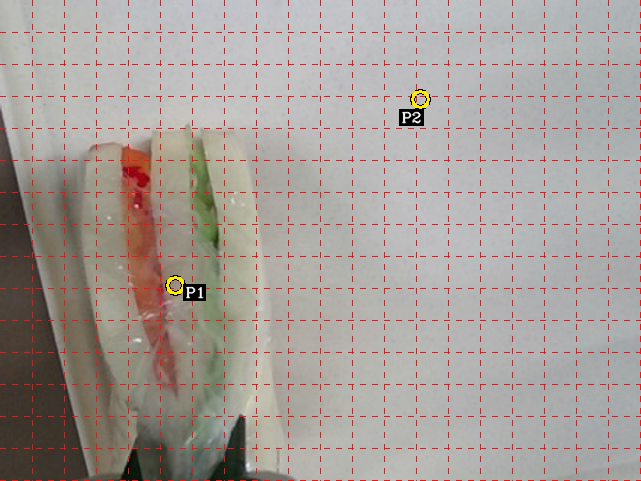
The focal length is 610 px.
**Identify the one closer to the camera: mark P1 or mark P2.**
mark P1

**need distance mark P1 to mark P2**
about 11.4 centimeters

